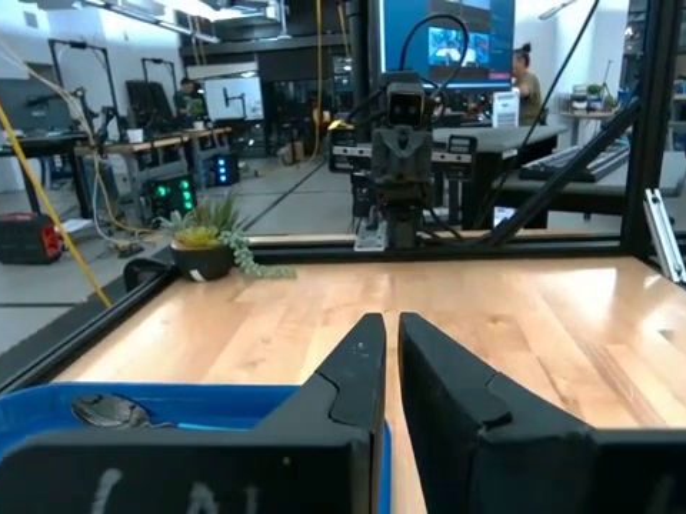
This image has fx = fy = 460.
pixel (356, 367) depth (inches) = 3
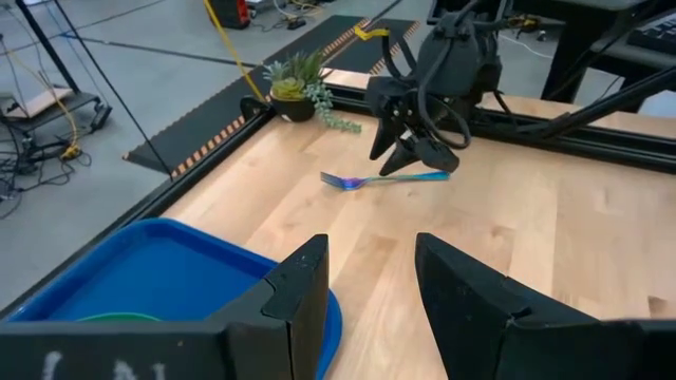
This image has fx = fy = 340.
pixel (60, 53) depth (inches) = 134
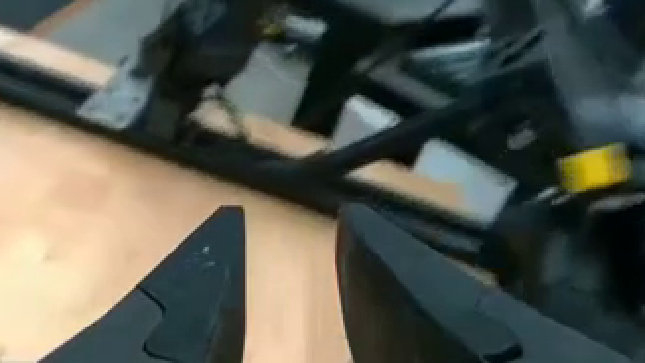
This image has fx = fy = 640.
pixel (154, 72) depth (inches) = 24
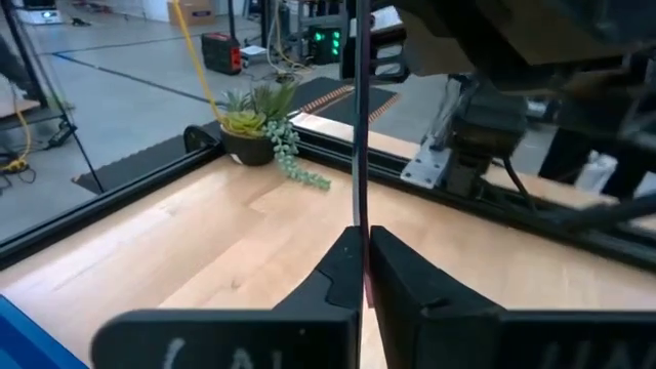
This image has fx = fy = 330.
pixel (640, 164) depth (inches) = 23
